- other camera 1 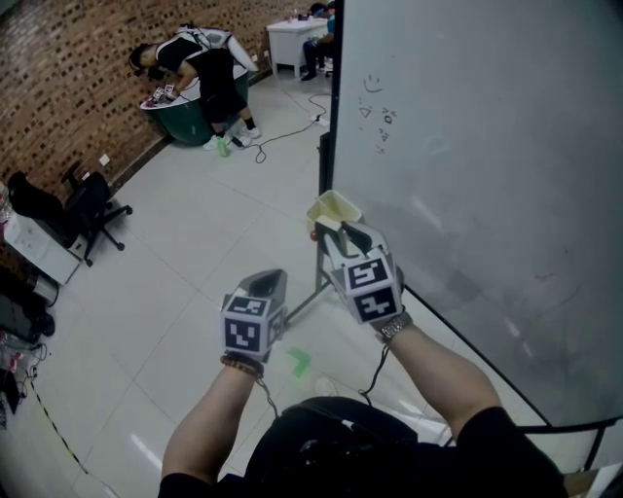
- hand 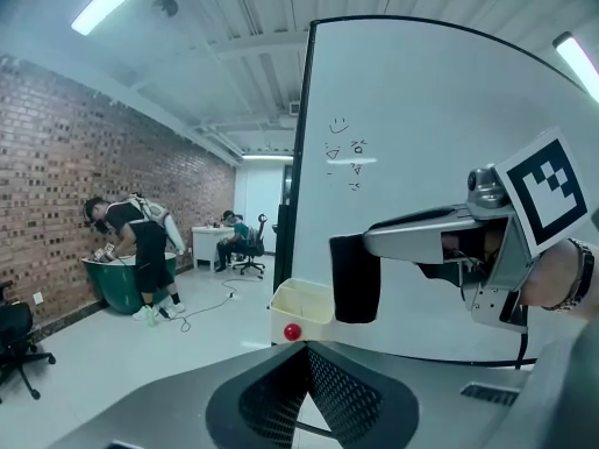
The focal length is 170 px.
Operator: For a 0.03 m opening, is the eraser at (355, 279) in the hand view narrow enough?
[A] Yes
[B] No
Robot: [B] No
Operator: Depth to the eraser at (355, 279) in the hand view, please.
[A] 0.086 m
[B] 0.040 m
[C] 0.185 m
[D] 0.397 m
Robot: [C] 0.185 m
